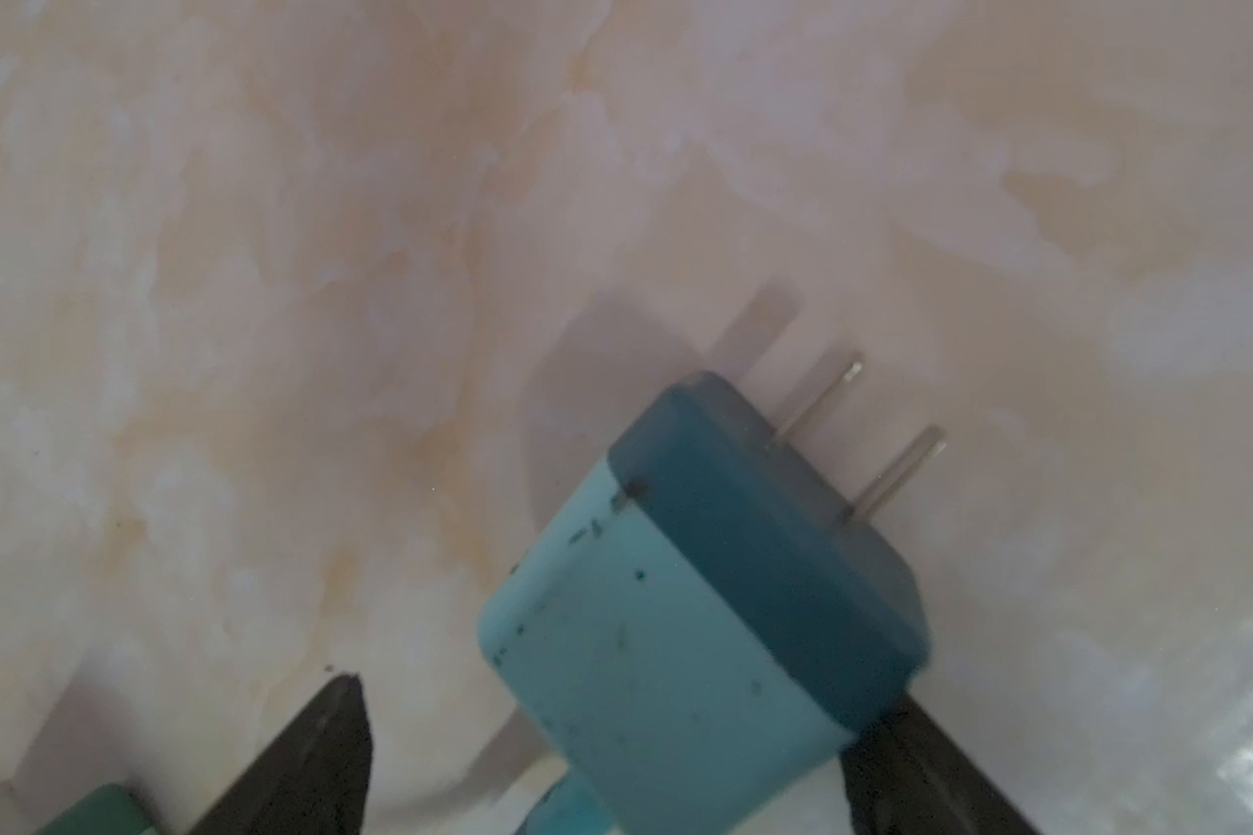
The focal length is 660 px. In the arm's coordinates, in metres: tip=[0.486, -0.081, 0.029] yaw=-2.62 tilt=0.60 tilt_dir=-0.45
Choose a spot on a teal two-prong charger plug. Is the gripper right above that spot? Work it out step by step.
Teal two-prong charger plug: pixel (705, 624)
Where the gripper would land: (595, 704)
Error right in the picture ≈ 0.018 m
Error up in the picture ≈ 0.016 m
Picture right, in the arm's axes = (cos(yaw), sin(yaw)) = (cos(-2.62), sin(-2.62)) = (-0.867, -0.498)
Picture up, in the arm's axes = (-sin(yaw), cos(yaw)) = (0.498, -0.867)
Move = error right * picture right + error up * picture up = 0.018 * (-0.867, -0.498) + 0.016 * (0.498, -0.867) = (-0.008, -0.023) m
Target = tip + move = (0.486, -0.081) + (-0.008, -0.023) = (0.478, -0.104) m
Distance to move = sqrt((-0.008)^2 + (-0.023)^2) = 0.024 m
Lined up (within 0.02 m)? 0.024 >= 0.02, so no
